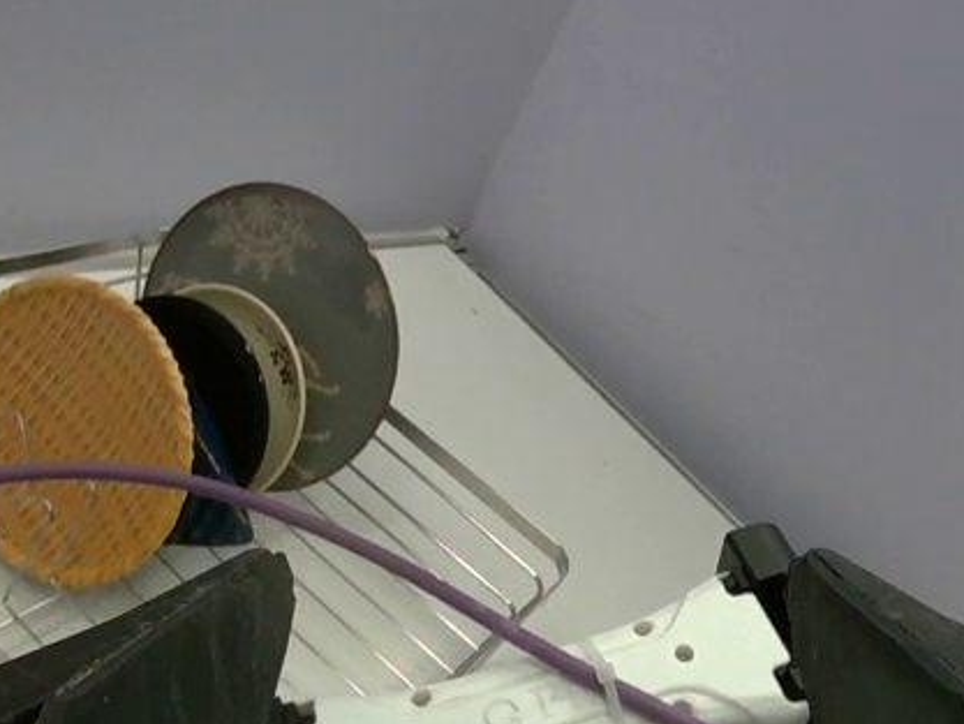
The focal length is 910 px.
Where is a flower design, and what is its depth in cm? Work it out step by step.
Position in the image: (260, 227)
Edge pixels: (259, 196), (267, 281)
Size in the image = √((267 - 259)² + (281 - 196)²) = 85 px
Actual size ≈ 5.7 cm
Distance = focal length · actual size / size in the image = 910 · 5.7 / 85 = 61.0 cm
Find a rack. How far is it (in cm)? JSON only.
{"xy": [368, 634], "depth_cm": 62.7}
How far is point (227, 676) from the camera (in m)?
0.118
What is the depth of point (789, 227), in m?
0.914
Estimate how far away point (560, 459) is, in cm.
88.4
